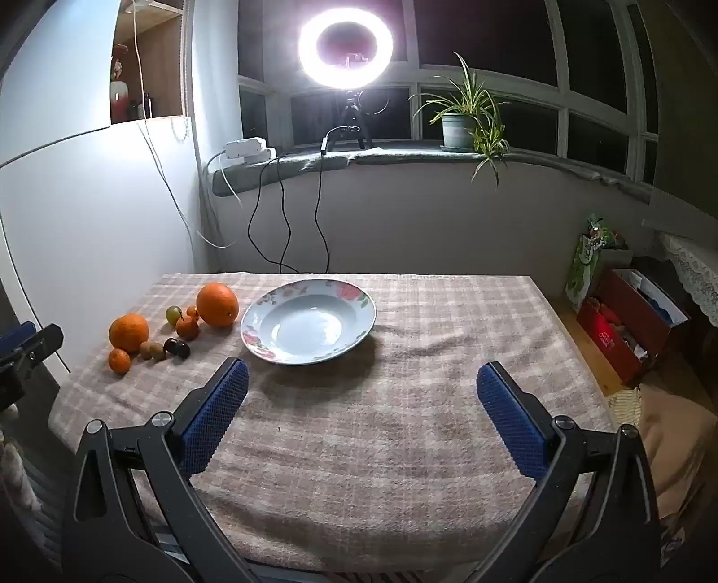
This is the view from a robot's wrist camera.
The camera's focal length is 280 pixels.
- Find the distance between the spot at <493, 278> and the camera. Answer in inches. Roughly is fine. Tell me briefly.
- From the lens, the spot at <493, 278> is about 18 in away.
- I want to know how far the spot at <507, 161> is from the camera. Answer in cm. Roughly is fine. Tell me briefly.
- Measured from the camera, the spot at <507, 161> is 60 cm away.
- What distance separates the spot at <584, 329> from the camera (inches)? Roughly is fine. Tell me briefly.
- The camera sees the spot at <584, 329> at a depth of 26 in.
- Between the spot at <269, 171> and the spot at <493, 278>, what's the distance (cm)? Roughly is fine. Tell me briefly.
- The spot at <269, 171> and the spot at <493, 278> are 61 cm apart.
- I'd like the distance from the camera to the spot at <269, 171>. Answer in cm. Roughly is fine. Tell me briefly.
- The spot at <269, 171> lies at roughly 68 cm from the camera.
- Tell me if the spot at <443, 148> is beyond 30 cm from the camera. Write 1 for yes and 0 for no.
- 1
